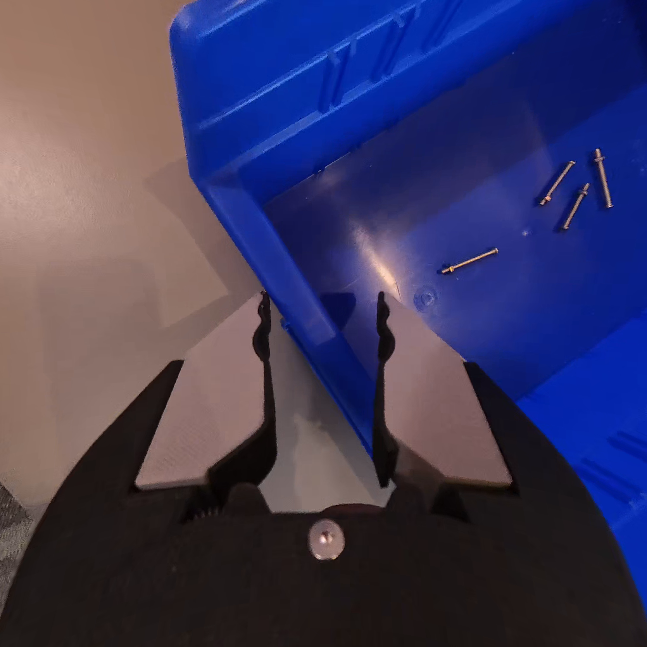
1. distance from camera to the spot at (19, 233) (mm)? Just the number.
147
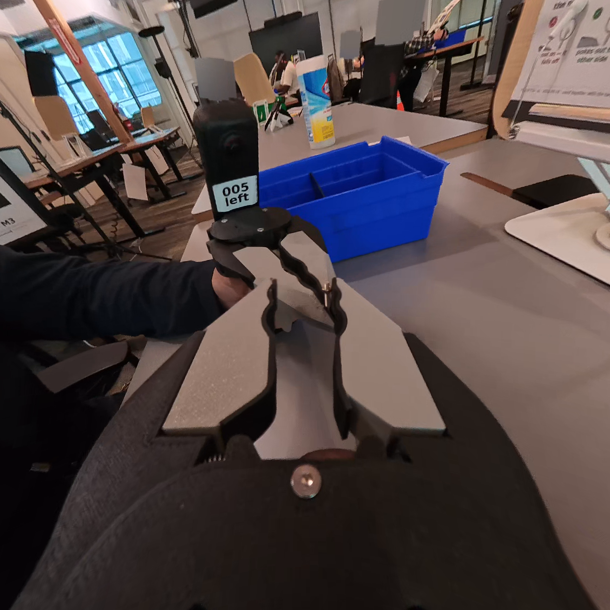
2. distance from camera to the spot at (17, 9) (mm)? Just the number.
3869
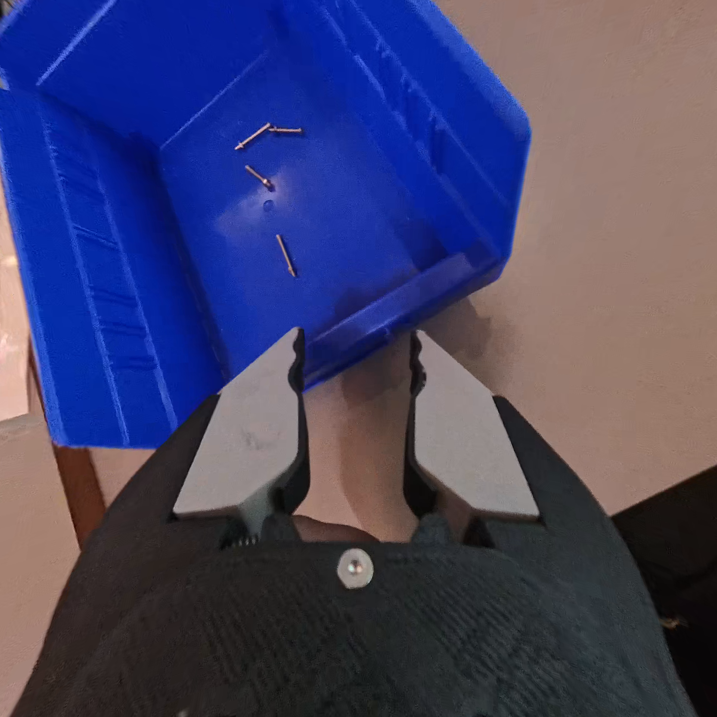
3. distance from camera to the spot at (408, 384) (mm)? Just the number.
189
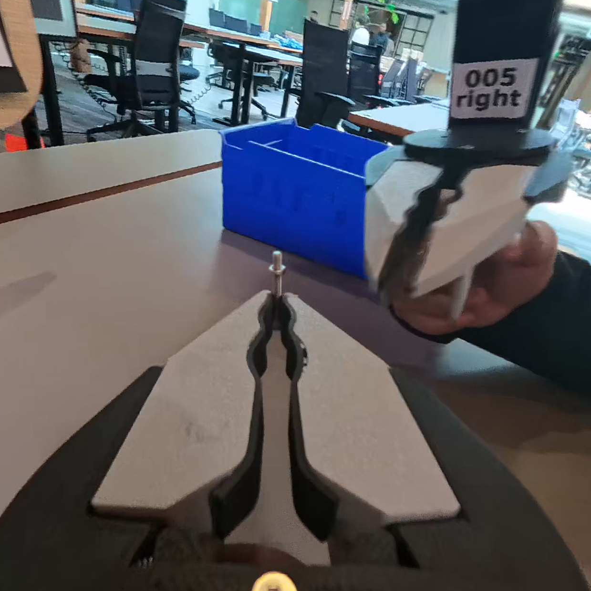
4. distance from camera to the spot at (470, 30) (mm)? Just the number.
208
